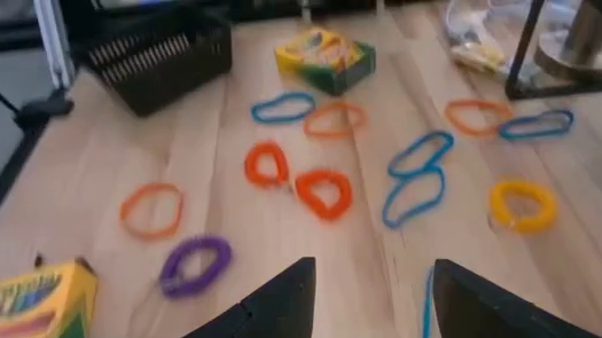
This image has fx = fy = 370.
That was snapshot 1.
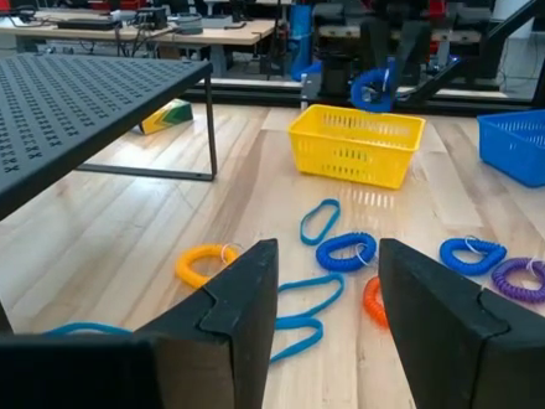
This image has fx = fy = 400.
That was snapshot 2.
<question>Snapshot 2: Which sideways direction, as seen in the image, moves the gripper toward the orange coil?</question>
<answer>right</answer>
